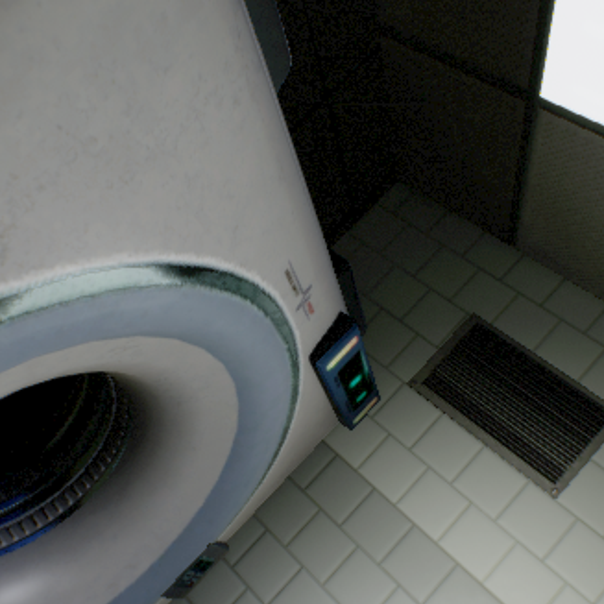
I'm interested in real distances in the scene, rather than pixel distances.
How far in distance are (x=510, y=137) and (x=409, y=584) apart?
200 cm

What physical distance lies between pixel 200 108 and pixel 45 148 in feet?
0.97

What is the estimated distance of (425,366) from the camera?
9.81 ft

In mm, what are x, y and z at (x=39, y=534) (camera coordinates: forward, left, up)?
(1853, 857, -767)

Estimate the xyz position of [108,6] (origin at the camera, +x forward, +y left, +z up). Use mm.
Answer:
(914, 279, 417)

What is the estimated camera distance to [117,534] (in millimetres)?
1922

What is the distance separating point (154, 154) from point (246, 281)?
43cm

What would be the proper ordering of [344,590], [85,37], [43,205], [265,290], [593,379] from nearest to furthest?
[85,37] < [43,205] < [265,290] < [344,590] < [593,379]

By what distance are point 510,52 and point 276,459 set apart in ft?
5.71

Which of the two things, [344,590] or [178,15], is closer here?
[178,15]

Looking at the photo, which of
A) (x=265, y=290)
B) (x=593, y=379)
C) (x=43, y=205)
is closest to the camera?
(x=43, y=205)

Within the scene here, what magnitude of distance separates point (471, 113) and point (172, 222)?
1.94 meters

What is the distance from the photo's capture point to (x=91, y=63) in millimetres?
934

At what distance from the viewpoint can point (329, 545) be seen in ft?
8.71

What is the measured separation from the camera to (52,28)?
87cm

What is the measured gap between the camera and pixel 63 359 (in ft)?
4.07

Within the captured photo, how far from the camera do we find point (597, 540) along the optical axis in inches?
95.2

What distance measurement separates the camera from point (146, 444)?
74.9 inches

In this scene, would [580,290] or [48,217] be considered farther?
[580,290]

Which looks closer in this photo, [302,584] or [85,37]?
[85,37]

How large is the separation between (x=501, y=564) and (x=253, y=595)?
1.13m

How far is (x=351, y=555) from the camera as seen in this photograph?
2613 mm

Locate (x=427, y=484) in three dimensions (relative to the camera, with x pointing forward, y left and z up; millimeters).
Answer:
(2696, -593, -874)
